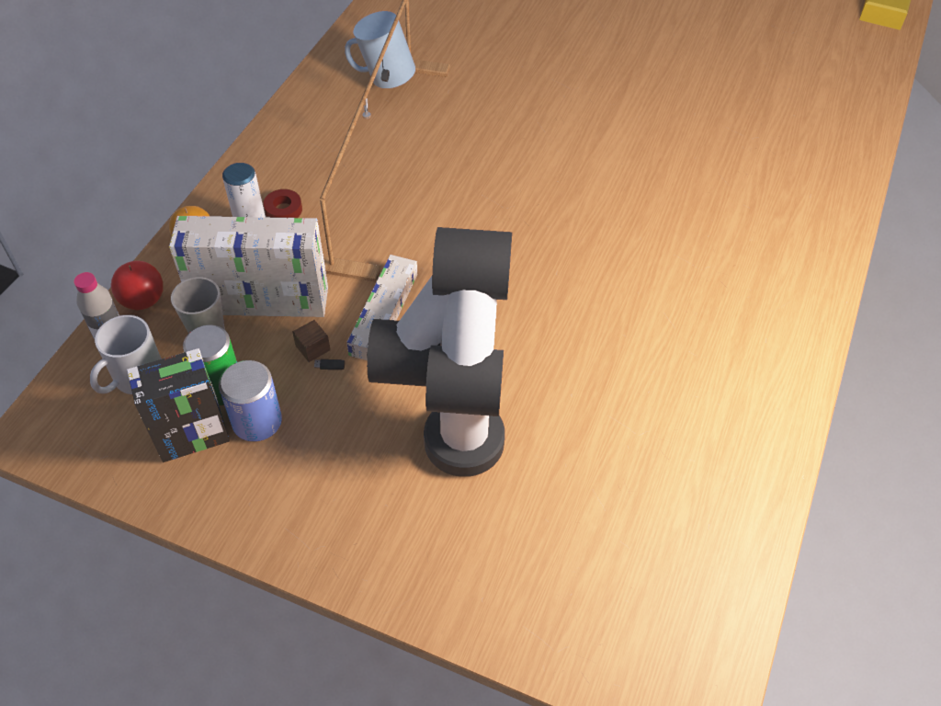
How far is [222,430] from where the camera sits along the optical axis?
1.414 metres

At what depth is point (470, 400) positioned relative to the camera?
1278mm

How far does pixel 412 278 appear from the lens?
1611 millimetres

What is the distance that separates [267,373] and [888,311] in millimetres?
2044

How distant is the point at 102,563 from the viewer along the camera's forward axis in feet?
7.552

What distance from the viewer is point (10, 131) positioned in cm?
318.3

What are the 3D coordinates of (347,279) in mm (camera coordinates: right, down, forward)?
(-205, -122, 1631)

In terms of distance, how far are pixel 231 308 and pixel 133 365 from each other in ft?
0.639

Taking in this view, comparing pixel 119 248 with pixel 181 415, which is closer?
pixel 181 415

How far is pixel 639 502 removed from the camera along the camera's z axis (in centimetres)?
139.3

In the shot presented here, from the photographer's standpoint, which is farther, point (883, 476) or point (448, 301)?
point (883, 476)

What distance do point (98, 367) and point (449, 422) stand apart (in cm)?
52.1

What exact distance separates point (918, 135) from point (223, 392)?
8.940 feet

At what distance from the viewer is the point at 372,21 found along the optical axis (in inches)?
71.69

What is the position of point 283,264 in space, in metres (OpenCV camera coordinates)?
(-0.283, -0.134, 1.480)

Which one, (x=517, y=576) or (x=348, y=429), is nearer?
(x=517, y=576)

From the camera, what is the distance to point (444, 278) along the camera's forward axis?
1.245 metres
